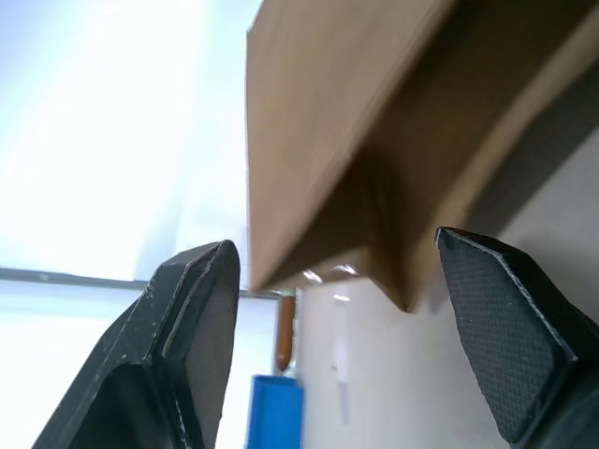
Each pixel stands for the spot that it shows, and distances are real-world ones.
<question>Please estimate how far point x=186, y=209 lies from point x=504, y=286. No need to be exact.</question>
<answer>29 inches.</answer>
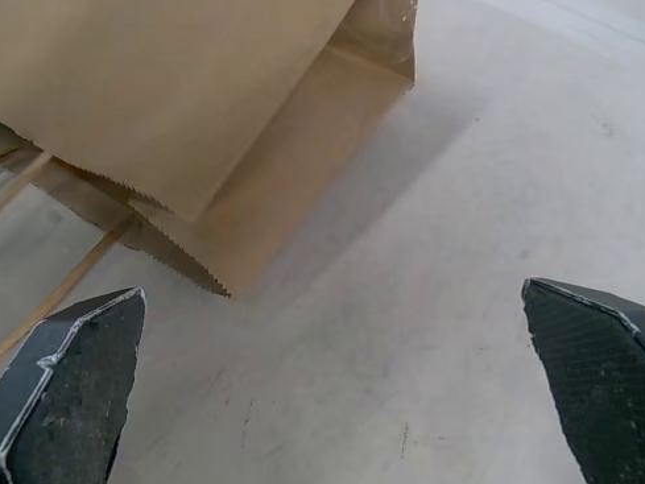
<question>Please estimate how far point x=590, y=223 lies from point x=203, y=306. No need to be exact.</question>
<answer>6 inches.</answer>
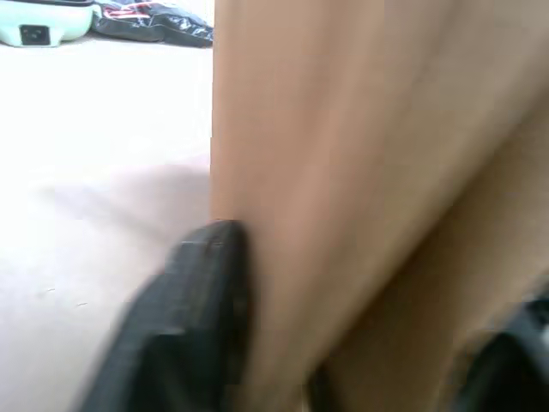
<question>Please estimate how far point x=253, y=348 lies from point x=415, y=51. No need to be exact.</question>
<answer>3 inches.</answer>
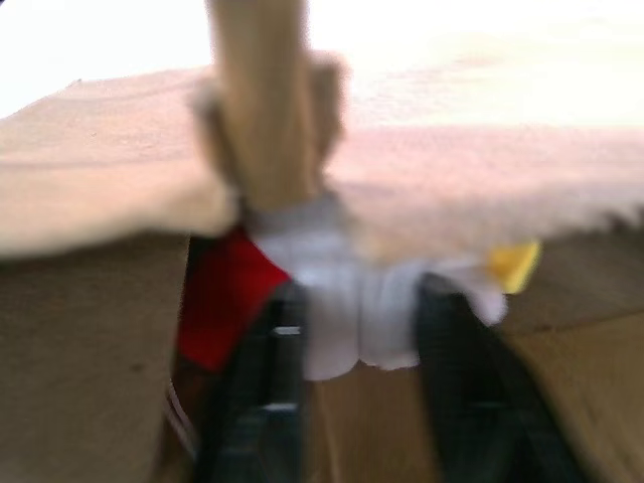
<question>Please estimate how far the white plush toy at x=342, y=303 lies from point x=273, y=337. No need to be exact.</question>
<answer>1 inch.</answer>
